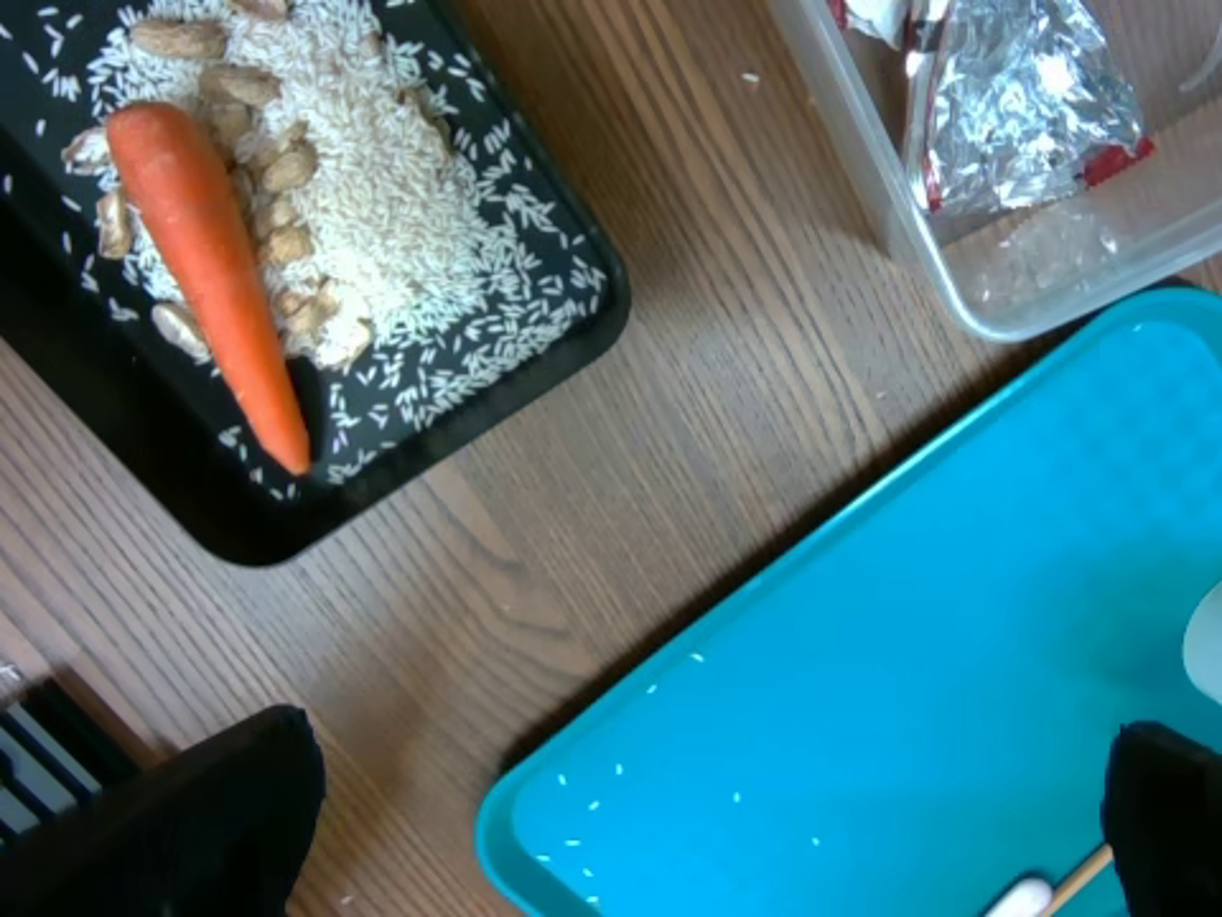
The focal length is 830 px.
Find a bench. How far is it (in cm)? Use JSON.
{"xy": [739, 383], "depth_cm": 33.7}
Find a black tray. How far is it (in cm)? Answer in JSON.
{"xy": [535, 332], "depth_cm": 32.2}
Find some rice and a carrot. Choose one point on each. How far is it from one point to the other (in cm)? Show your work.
Rice: at (383, 177), depth ≈ 29.5 cm
Carrot: at (202, 268), depth ≈ 27.6 cm
Difference in the image plane ≈ 6.5 cm
Depth difference = 29.5 - 27.6 = 1.9 cm
Total distance = √(difference in the image plane² + depth difference²) = √(6.5² + 1.9²) = 6.8 cm
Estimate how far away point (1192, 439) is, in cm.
35.7
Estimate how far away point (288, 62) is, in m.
0.281
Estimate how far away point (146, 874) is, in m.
0.067
